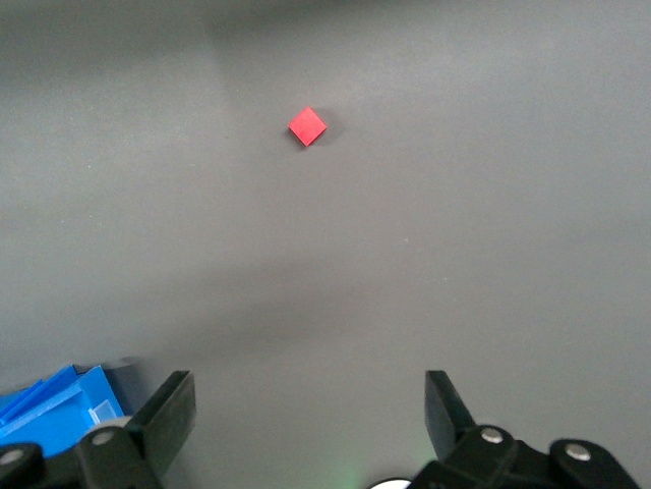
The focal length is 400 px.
Find the distance between pixel (x=61, y=113) and the camera. Use centimetres.
Answer:
51.7 cm.
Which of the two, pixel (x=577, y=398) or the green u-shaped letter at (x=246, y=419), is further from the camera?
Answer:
I can't tell, because I don't see any green u-shaped letter.
How far away does pixel (x=231, y=183) sit from the point where this was shot? Use centimetres.
Answer:
54.5 cm.
Where in the image do you see the empty blue bin, and how far from the camera (in centimetres)?
Answer:
(x=61, y=397), 53.0 cm
Depth estimate for the red cube at (x=307, y=127), please. Use centimetres.
Answer:
51.4 cm.
